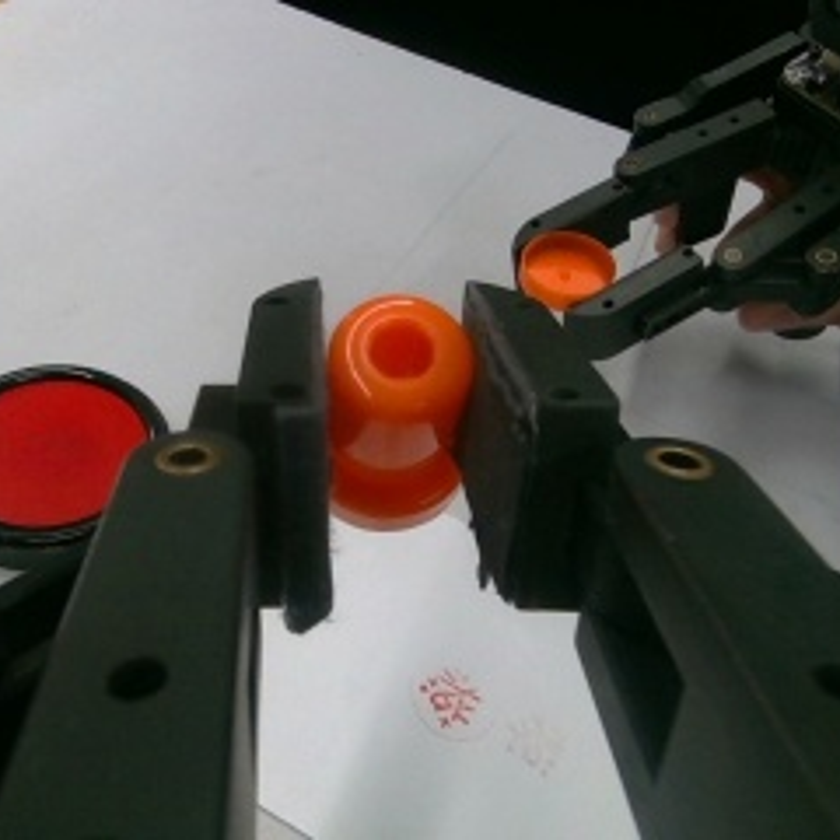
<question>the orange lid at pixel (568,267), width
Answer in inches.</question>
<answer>The physical width of the orange lid at pixel (568,267) comes out to 1.1 inches.</answer>
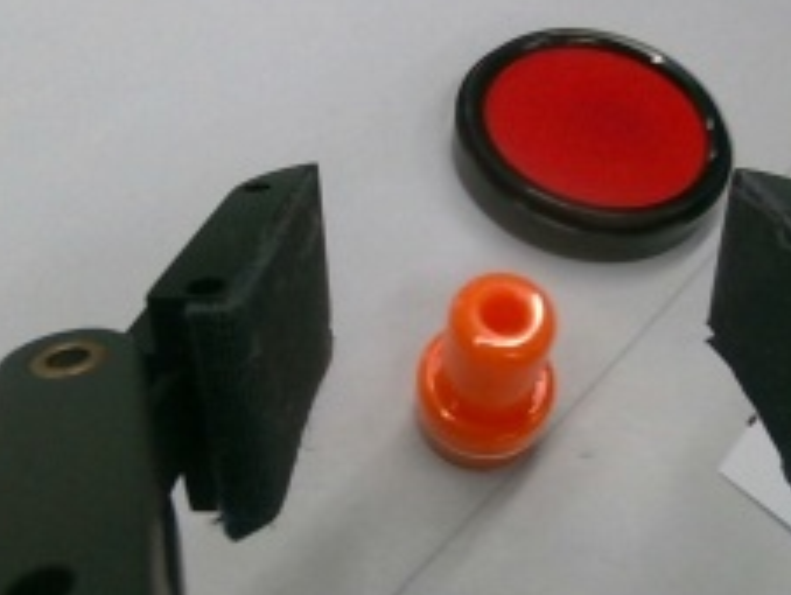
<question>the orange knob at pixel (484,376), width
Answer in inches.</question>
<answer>The physical width of the orange knob at pixel (484,376) comes out to 0.9 inches.</answer>
